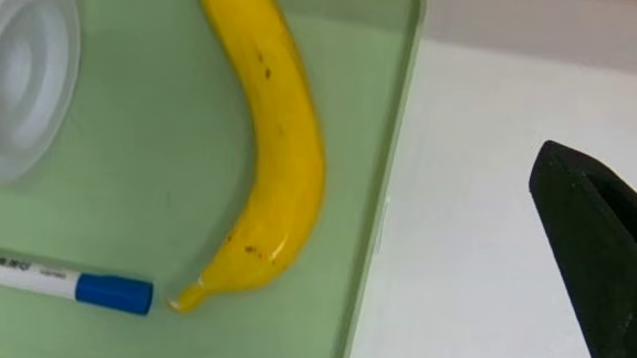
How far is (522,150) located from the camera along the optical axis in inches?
15.13

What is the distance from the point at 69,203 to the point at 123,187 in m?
0.03

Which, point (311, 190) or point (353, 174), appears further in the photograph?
point (353, 174)

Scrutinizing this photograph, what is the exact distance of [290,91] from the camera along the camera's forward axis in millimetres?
352

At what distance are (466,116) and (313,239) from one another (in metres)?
0.10

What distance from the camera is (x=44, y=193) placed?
379mm

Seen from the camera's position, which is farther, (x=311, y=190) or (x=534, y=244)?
(x=534, y=244)

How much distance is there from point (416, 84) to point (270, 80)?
3.22 inches

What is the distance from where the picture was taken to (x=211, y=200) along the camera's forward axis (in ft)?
1.24

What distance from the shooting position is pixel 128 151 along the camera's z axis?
0.38 meters

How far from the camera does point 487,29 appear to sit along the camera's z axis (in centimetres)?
39.3

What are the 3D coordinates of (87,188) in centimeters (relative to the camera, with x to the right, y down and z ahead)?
(-12.6, 0.5, 37.9)

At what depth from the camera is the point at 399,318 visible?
37.2 centimetres

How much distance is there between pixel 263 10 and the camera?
359mm

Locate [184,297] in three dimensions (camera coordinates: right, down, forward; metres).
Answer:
(-0.068, 0.060, 0.356)

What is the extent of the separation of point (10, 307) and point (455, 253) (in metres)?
0.24

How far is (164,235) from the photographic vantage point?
14.80 inches

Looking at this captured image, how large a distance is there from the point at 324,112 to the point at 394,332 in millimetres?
119

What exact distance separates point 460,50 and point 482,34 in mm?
14

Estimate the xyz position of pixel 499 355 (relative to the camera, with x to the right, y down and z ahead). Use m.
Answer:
(0.087, 0.087, 0.370)

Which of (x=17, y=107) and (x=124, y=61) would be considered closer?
(x=17, y=107)
